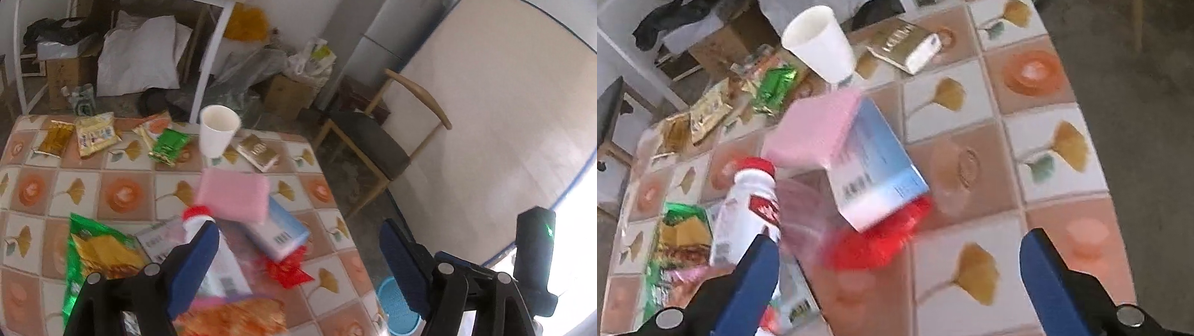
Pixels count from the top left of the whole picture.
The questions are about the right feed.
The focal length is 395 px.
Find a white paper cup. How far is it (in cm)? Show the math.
Position in the image: (820, 42)
Opposite edges: (807, 66), (840, 25)
Size in the image = √((840 - 807)² + (66 - 25)²) = 53 px
True size ≈ 6.3 cm
Distance from the camera = focal length × true size / size in the image = 395 × 6.3 / 53 = 47.0 cm
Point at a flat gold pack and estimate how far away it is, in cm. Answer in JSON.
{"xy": [907, 46], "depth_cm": 44.5}
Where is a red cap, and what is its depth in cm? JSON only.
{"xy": [754, 164], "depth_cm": 36.7}
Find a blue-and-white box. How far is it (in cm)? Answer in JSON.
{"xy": [874, 171], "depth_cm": 32.8}
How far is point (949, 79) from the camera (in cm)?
42.6
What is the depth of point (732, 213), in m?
0.32
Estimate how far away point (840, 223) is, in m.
0.35
